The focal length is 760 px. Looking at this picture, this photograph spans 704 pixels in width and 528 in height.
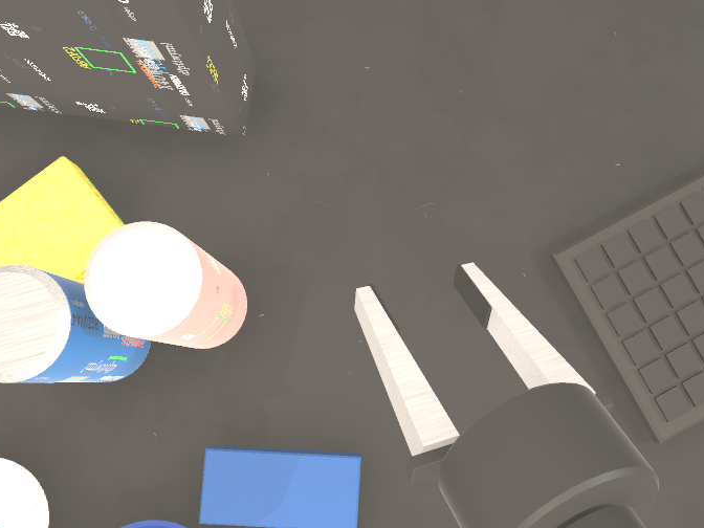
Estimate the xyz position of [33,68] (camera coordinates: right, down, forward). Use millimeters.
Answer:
(-173, -106, 423)

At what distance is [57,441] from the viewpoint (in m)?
0.47

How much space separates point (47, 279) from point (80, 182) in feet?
0.42

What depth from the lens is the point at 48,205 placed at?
46.2 cm

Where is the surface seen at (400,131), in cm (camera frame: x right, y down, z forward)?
(3.2, -8.6, 49.2)

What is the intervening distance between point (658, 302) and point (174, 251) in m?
0.29

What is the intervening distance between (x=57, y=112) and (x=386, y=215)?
0.22 metres

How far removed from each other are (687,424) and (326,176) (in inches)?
10.55

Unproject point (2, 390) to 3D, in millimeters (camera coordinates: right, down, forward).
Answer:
(-212, 77, 475)

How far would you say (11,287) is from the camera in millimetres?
347

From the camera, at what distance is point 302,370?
0.47 metres

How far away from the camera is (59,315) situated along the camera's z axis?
34.5 centimetres

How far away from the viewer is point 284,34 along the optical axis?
1.655 feet

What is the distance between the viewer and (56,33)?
0.37 metres

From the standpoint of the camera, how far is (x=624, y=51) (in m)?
0.50

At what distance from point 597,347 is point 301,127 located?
234 mm

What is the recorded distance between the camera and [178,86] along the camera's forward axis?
41.8 centimetres
